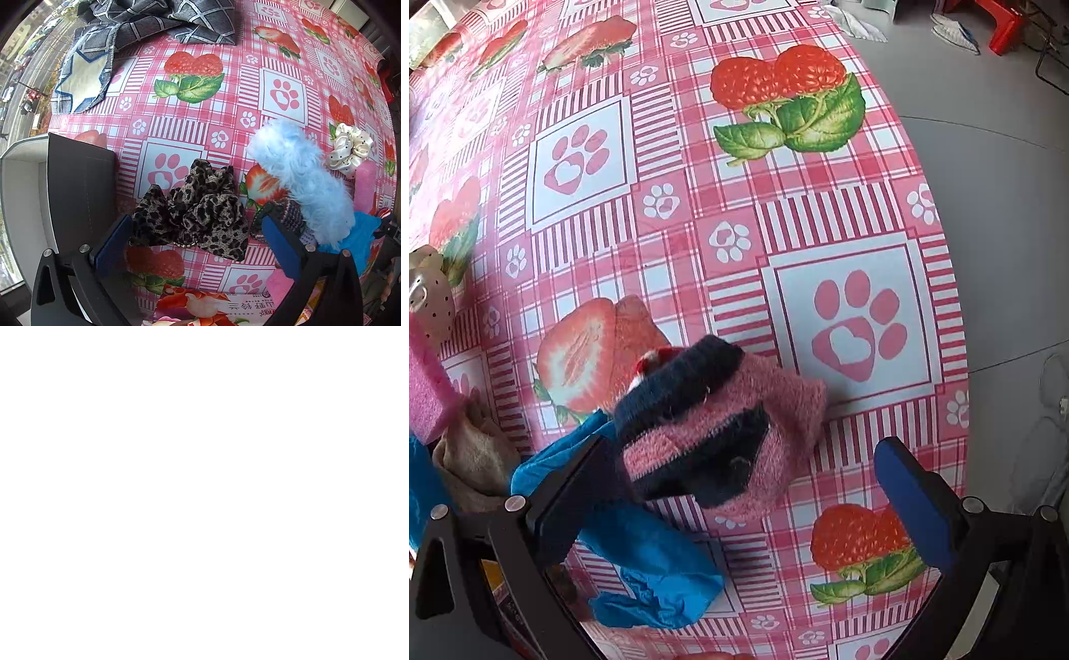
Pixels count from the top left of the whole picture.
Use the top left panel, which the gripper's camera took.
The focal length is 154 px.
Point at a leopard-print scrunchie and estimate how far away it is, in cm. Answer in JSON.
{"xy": [197, 213], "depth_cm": 11.6}
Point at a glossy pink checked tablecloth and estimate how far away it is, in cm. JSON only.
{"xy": [200, 120], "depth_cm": 15.9}
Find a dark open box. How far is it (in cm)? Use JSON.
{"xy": [80, 185], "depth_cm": 10.2}
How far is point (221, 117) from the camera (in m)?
0.158
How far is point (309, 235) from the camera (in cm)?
10.5
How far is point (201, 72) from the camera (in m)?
0.160
